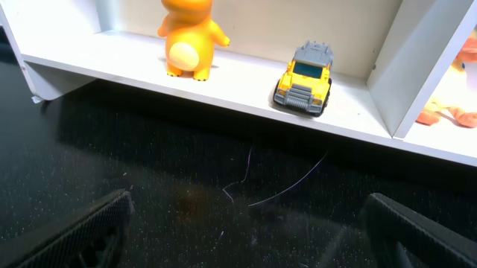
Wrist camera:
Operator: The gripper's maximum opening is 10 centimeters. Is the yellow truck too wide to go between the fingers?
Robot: No.
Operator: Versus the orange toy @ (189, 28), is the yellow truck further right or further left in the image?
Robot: Right.
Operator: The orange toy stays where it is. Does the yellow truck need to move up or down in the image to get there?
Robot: Up.
